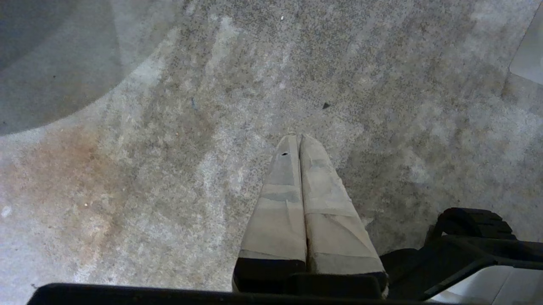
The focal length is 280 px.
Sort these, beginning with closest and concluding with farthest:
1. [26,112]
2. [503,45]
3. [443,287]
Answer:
[443,287] → [503,45] → [26,112]

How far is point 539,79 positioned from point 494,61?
0.283ft

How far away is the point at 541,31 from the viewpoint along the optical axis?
0.479m

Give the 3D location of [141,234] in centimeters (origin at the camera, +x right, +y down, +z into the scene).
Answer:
(-26.3, 15.8, 55.4)

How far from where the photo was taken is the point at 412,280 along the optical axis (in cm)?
33.6

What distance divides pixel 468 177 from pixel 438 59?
0.229 meters

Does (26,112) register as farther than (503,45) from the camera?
Yes

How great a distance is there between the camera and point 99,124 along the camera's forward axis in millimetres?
526

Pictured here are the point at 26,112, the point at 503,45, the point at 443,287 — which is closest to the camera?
the point at 443,287

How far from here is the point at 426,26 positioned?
1.587ft

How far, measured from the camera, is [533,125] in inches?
19.70

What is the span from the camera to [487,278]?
0.288 m

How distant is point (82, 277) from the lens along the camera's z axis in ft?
1.876

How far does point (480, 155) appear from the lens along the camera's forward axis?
0.511 metres

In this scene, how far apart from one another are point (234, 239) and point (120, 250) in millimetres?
240

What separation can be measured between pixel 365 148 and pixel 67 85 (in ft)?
1.900

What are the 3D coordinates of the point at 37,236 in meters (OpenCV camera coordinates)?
(-0.484, 0.165, 0.563)

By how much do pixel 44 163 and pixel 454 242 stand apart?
714mm

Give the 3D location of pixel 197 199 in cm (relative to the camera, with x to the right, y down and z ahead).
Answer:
(-14.6, 8.5, 54.0)

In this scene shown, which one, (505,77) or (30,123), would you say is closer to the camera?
(505,77)

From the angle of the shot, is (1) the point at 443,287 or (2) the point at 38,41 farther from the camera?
(2) the point at 38,41

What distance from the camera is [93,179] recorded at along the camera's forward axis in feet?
1.780

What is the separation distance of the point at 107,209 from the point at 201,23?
40.7 cm
